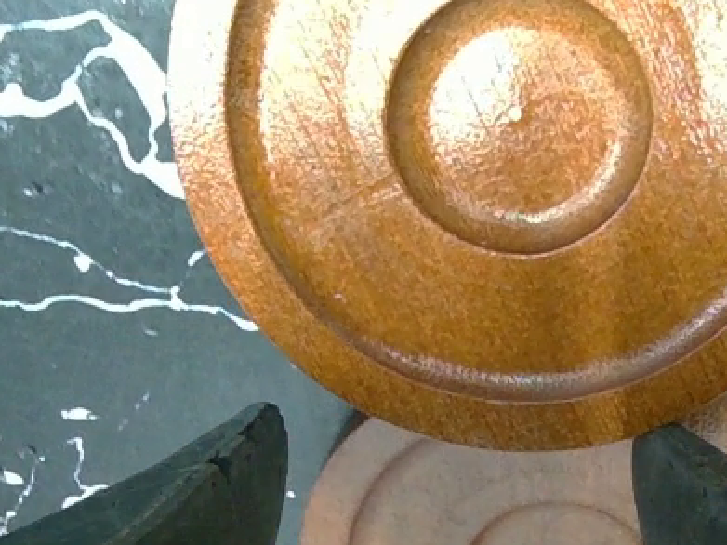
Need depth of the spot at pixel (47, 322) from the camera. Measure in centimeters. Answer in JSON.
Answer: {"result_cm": 17.6}
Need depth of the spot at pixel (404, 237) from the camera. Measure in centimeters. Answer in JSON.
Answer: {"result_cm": 13.2}
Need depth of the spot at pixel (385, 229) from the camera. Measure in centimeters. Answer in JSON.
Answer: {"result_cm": 13.3}
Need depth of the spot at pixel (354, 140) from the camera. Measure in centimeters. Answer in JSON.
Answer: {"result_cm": 13.0}
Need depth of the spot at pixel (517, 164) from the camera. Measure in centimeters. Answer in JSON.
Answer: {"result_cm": 12.7}
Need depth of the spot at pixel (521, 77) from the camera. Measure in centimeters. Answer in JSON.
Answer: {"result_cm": 12.4}
